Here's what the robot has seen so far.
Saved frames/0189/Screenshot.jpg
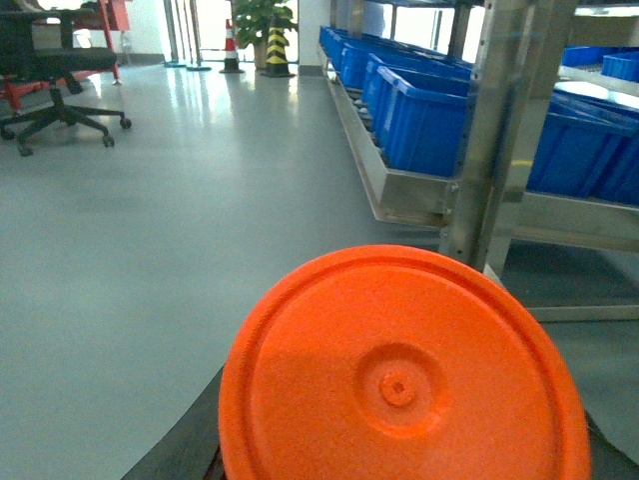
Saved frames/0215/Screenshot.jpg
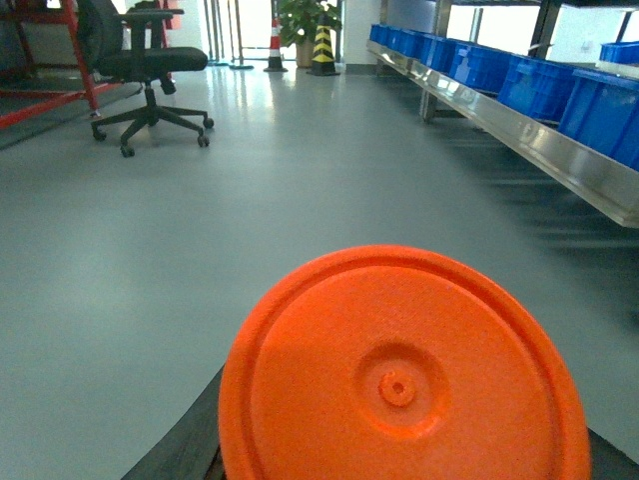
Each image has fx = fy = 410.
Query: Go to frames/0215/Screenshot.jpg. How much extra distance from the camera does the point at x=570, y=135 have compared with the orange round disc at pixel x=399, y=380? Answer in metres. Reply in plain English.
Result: Seen from the camera, the point at x=570, y=135 lies further off than the orange round disc at pixel x=399, y=380 by about 0.967 meters.
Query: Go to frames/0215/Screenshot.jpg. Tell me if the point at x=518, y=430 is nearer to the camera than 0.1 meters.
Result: yes
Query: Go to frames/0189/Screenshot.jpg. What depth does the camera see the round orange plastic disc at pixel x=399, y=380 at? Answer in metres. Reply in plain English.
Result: The camera sees the round orange plastic disc at pixel x=399, y=380 at a depth of 0.066 meters.
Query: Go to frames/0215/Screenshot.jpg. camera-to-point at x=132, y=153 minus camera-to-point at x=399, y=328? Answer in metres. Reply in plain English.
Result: Depth-wise, the point at x=132, y=153 exceeds the point at x=399, y=328 by 1.894 meters.
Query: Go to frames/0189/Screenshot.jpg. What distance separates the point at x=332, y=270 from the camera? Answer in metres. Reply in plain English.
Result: The estimated depth of the point at x=332, y=270 from the camera is 0.068 meters.
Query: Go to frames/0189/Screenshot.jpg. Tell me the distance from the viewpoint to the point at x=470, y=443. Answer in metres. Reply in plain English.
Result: The camera sees the point at x=470, y=443 at a depth of 0.063 meters.
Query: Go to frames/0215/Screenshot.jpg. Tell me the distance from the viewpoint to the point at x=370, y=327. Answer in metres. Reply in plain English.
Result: In camera coordinates, the point at x=370, y=327 has a depth of 0.066 meters.
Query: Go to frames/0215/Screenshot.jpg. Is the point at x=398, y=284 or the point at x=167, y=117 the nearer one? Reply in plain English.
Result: Between the point at x=398, y=284 and the point at x=167, y=117, the lens is nearest to the point at x=398, y=284.
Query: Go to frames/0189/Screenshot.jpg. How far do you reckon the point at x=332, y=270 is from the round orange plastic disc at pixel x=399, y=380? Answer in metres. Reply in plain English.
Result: The round orange plastic disc at pixel x=399, y=380 lies at a distance from the point at x=332, y=270 of about 0.021 meters.
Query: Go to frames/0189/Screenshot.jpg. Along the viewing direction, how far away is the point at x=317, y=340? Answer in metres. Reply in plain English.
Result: From where the picture was taken, the point at x=317, y=340 is about 0.066 meters away.
